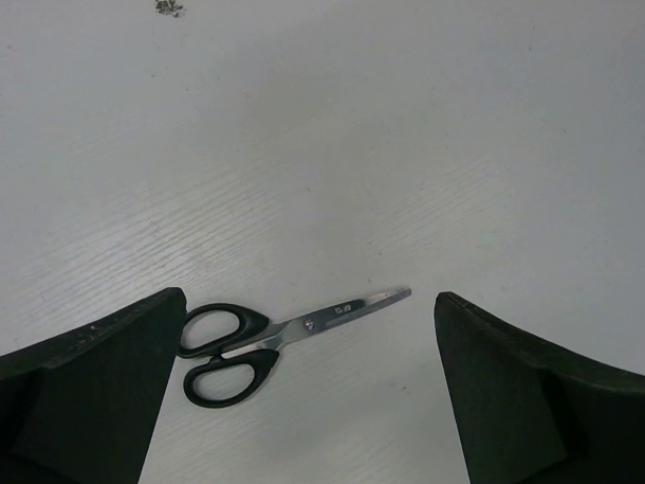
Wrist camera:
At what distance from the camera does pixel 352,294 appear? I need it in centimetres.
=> 27.4 cm
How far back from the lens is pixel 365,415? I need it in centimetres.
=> 26.2 cm
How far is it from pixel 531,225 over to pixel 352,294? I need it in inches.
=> 5.3 in
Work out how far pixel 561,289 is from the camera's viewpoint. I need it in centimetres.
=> 28.2 cm
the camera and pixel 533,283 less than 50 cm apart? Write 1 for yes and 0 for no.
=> 1
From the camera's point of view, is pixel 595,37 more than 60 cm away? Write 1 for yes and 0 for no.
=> 0
